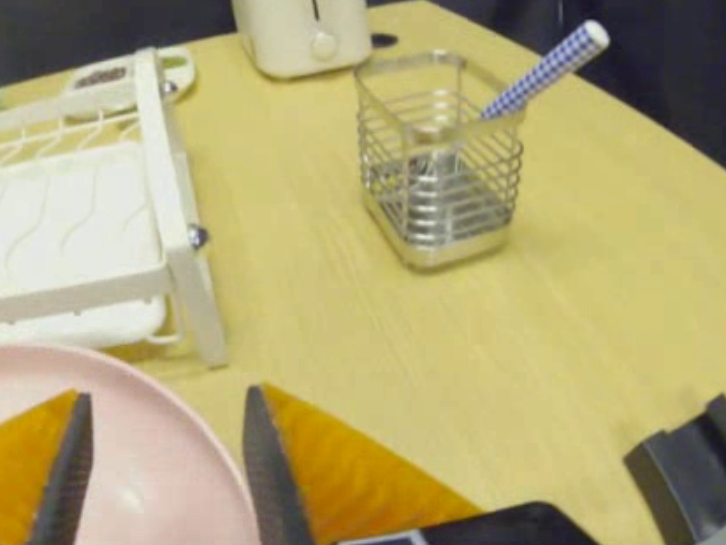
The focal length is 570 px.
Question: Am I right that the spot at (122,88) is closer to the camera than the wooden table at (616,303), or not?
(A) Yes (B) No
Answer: (B) No

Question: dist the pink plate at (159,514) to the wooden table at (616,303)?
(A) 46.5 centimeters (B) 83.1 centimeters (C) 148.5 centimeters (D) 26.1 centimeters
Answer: (D) 26.1 centimeters

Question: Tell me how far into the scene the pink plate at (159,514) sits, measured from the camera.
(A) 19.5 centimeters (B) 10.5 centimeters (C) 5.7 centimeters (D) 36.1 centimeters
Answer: (A) 19.5 centimeters

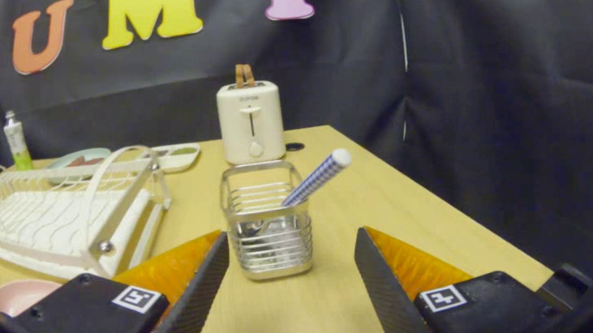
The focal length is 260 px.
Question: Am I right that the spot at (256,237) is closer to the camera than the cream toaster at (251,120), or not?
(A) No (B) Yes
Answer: (B) Yes

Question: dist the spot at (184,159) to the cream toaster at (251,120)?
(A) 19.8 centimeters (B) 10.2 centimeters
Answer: (A) 19.8 centimeters

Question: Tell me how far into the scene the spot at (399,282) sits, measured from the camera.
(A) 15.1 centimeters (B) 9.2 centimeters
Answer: (B) 9.2 centimeters

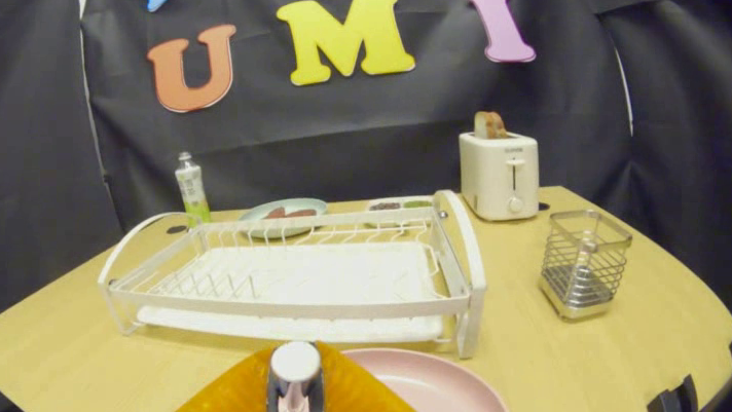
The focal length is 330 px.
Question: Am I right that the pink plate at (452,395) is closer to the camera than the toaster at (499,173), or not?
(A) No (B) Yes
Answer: (B) Yes

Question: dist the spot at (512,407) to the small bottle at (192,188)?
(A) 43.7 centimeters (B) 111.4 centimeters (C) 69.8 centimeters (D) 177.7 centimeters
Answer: (C) 69.8 centimeters

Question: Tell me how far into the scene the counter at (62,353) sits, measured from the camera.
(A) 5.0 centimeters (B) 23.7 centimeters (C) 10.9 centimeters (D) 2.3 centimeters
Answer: (B) 23.7 centimeters

